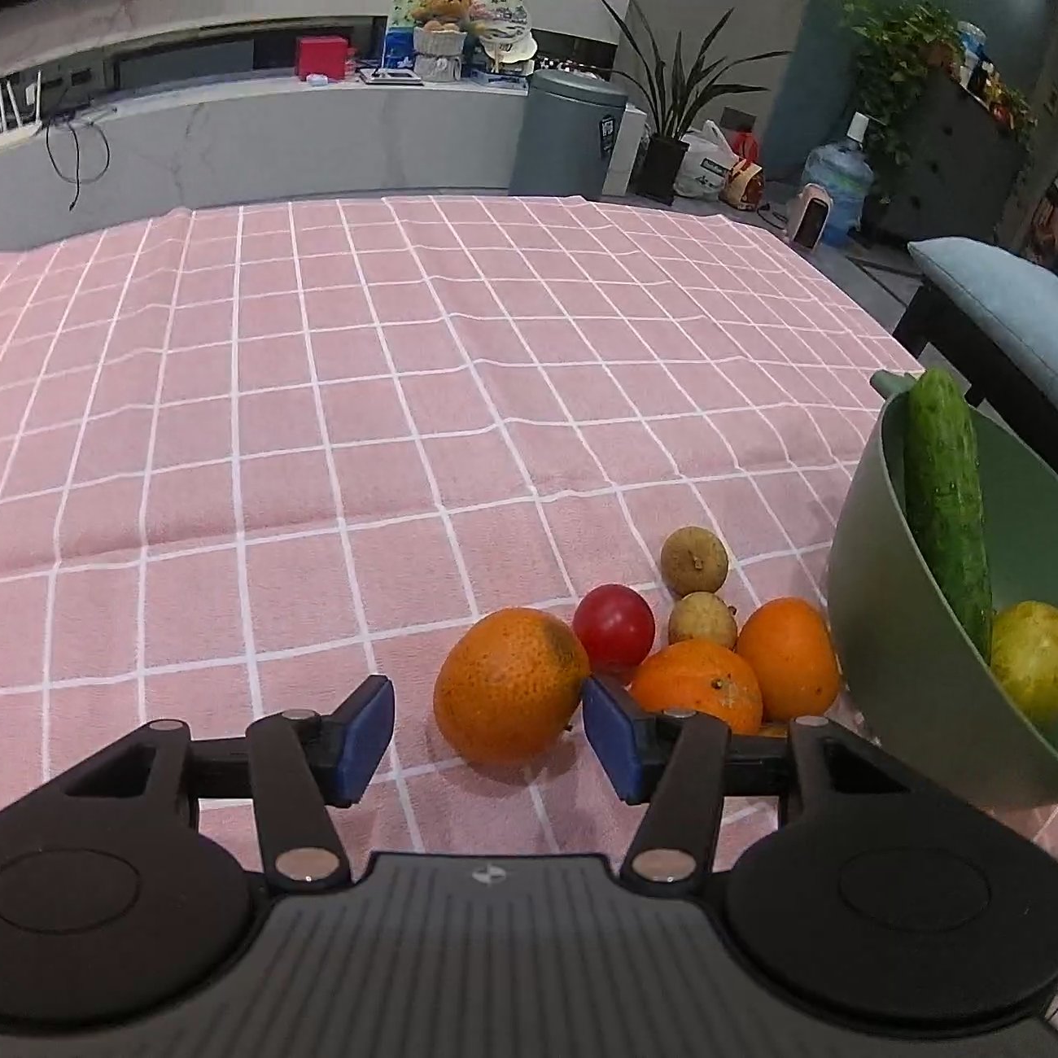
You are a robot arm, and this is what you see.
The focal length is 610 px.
<question>Direction check: does moving the speckled orange at (509, 681) to the green bowl at (916, 677) mean going left or right in the image?</question>
<answer>right</answer>
<question>Direction check: does moving the green bowl at (916, 677) to the red tomato at (614, 622) mean going left or right in the image?</question>
<answer>left</answer>
<question>Is the speckled orange at (509, 681) more than 20mm wide? Return a boolean.</question>
<answer>true</answer>
